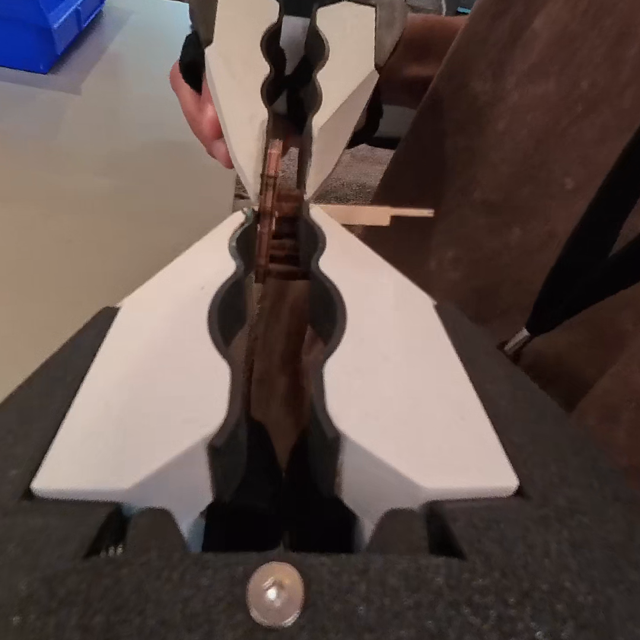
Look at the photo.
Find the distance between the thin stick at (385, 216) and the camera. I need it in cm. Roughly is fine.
15 cm

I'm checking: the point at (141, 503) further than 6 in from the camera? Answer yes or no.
no

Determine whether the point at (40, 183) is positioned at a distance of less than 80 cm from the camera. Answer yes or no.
yes

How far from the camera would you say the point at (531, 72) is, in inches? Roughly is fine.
7 in

